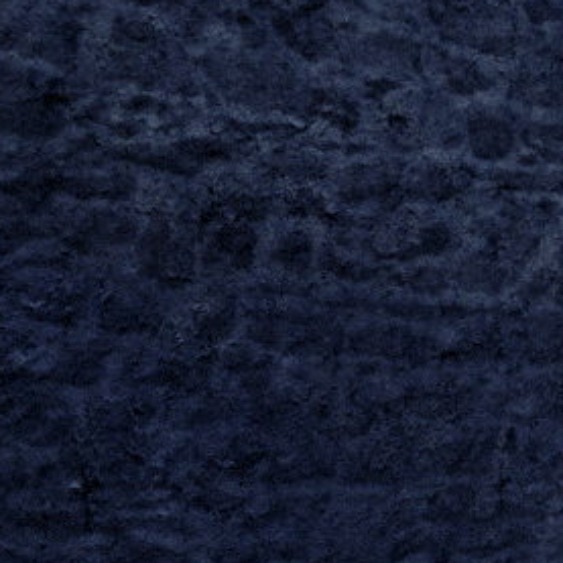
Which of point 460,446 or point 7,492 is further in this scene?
point 460,446

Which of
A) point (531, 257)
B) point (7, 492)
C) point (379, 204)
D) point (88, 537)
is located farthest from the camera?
point (531, 257)

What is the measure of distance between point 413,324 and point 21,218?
1.64 metres

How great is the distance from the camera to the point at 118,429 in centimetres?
224

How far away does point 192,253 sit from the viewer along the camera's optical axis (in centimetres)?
229

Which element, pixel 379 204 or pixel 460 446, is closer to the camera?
pixel 379 204

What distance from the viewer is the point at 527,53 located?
115 inches

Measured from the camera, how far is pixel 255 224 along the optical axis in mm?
2398

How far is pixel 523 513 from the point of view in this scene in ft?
10.9

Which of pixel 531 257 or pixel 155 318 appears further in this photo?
pixel 531 257

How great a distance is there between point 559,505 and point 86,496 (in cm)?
228

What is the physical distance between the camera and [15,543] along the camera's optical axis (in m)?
2.11

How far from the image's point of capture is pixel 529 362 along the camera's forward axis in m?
3.19

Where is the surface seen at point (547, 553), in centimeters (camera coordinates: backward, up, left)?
(-343, -125, -118)

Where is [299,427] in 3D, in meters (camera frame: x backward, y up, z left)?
(-2.63, -0.56, -0.04)

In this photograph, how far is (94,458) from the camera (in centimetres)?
221

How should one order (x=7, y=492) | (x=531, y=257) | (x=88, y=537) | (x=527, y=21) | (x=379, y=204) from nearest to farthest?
(x=7, y=492)
(x=88, y=537)
(x=379, y=204)
(x=527, y=21)
(x=531, y=257)

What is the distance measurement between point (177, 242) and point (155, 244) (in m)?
0.08

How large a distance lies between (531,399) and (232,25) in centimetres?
213

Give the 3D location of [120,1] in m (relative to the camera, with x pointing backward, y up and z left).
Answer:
(-2.02, 0.92, 0.53)

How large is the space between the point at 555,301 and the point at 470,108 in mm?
981

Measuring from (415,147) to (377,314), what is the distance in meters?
0.67

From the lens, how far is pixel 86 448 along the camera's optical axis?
2.19 meters
